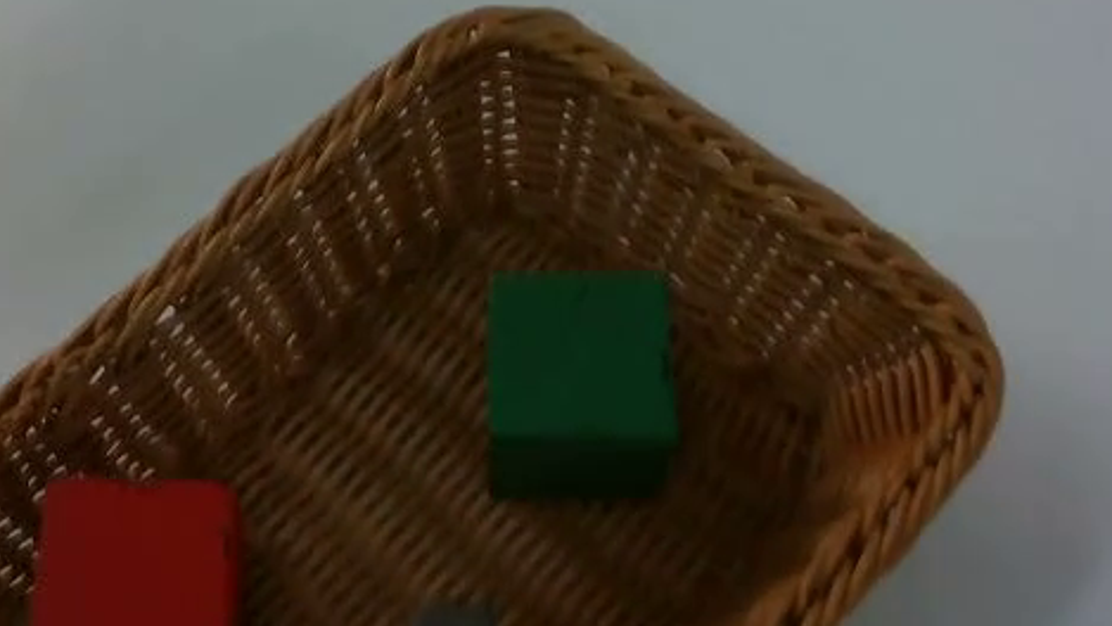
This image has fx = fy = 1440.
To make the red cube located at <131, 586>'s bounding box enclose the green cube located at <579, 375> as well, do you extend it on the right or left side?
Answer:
Right.
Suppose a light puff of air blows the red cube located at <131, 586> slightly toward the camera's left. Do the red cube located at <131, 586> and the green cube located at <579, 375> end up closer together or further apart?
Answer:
Further apart.
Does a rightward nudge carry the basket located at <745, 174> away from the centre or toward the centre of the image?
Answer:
Away from the centre.
